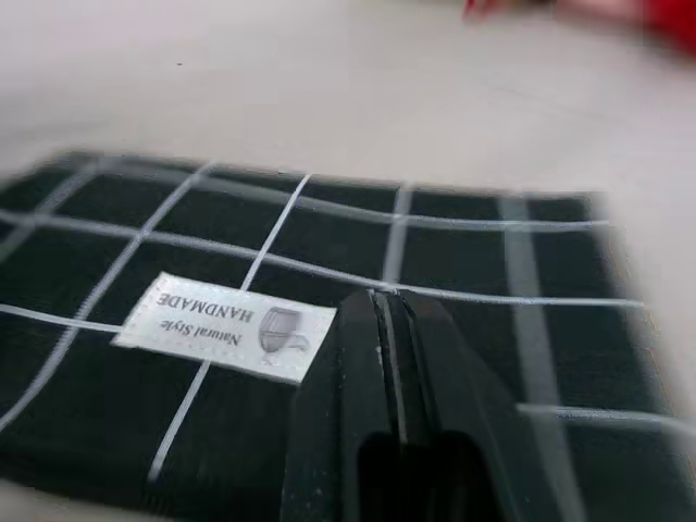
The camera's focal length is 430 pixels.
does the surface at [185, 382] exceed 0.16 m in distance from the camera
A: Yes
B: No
B
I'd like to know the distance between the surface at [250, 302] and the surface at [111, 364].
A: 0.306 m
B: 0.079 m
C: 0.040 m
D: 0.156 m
C
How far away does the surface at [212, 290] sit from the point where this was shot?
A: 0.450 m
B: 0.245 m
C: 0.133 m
C
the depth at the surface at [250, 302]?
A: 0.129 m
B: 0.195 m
A
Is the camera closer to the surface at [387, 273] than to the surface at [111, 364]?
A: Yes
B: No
B
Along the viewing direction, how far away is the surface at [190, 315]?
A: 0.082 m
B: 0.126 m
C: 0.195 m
B
